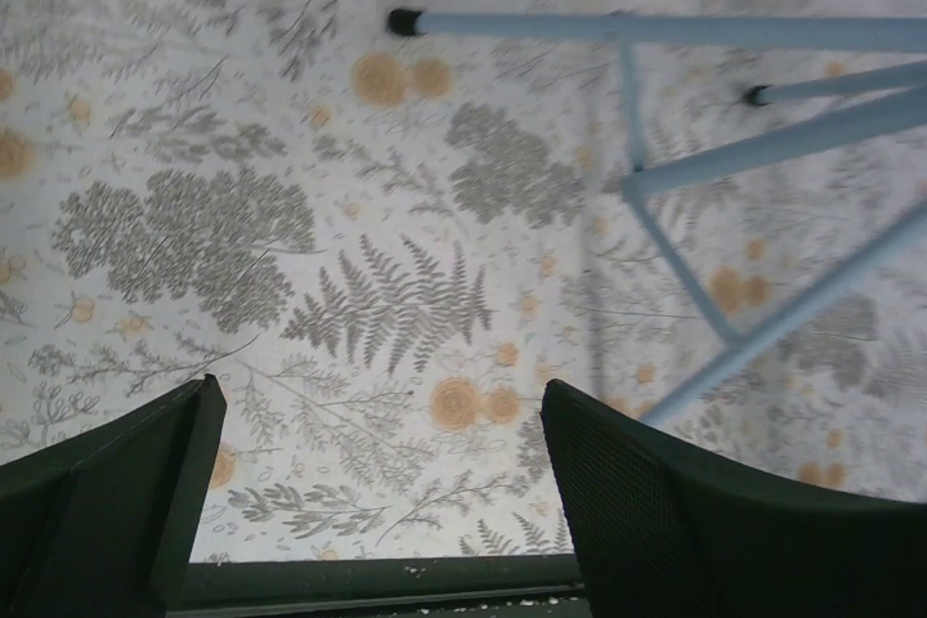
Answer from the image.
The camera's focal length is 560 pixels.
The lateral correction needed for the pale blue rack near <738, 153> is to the right.
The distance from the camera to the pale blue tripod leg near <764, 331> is 32 cm.
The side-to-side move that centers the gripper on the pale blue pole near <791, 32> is 19 cm right.
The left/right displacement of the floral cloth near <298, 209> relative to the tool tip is 6 cm left.
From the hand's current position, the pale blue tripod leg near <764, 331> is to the right.
